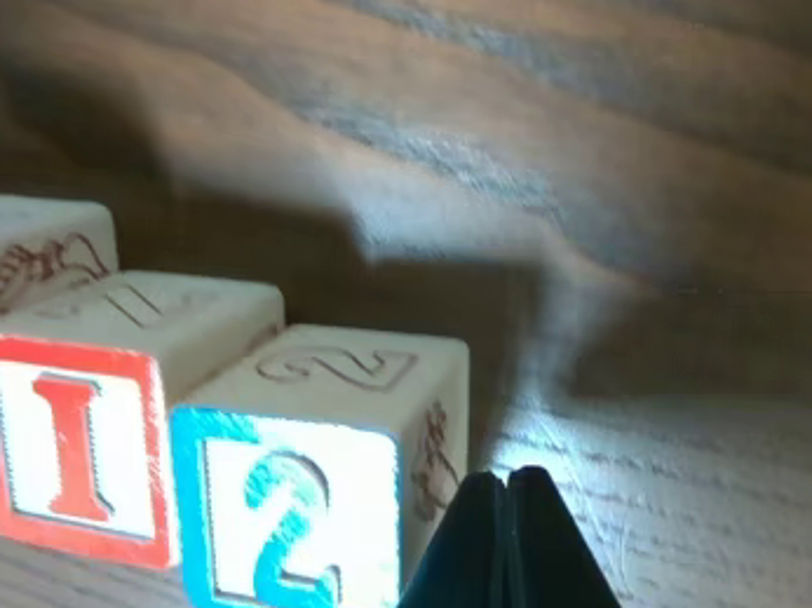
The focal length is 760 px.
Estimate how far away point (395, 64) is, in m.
0.106
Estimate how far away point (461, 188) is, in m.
0.108
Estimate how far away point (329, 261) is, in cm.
11.5
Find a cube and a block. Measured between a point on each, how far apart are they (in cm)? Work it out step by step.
Cube: at (322, 430), depth ≈ 8.6 cm
Block: at (97, 355), depth ≈ 9.1 cm
Offset across the image ≈ 2.9 cm
Depth offset = 9.1 - 8.6 = 0.5 cm
Distance = √(offset across the image² + depth offset²) = √(2.9² + 0.5²) = 2.9 cm
